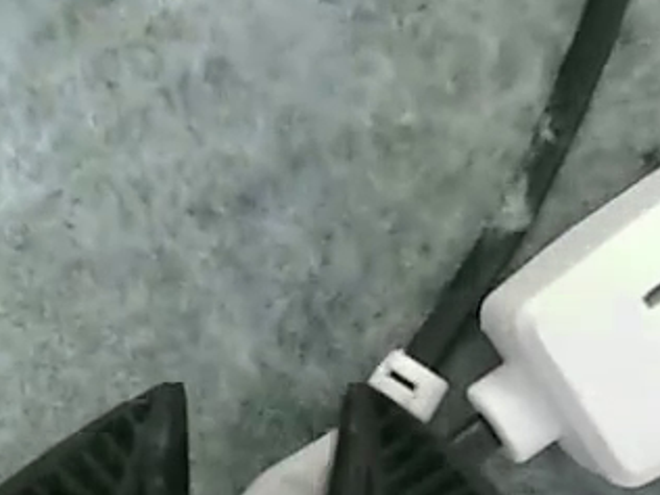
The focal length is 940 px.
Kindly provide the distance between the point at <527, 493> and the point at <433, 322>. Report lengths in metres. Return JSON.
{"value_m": 0.028}
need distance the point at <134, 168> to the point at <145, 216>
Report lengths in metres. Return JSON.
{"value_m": 0.007}
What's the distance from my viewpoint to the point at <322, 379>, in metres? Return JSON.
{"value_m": 0.133}
